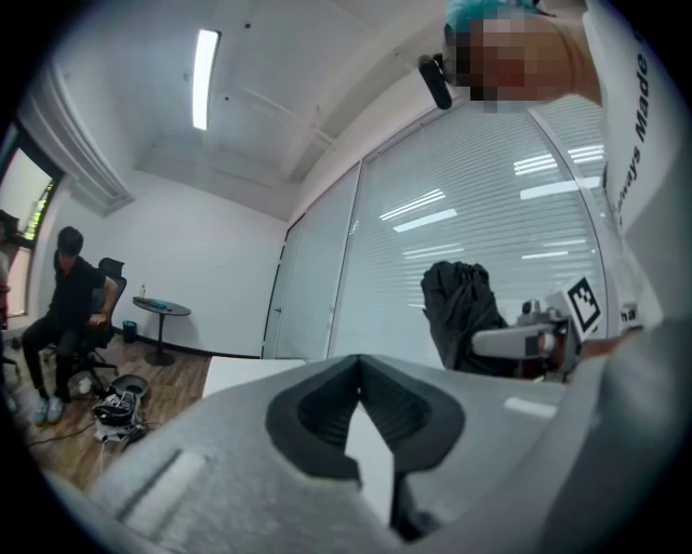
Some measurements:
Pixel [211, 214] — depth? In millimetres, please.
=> The depth is 2123 millimetres.
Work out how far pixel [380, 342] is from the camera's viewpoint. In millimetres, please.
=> That's 685 millimetres.
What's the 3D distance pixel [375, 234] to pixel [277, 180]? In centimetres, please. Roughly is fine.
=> Estimated: 303 centimetres.
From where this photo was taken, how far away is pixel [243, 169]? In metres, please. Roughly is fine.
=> Looks like 2.44 metres.
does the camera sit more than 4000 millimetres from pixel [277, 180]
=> No.
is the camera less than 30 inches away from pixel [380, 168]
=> No.
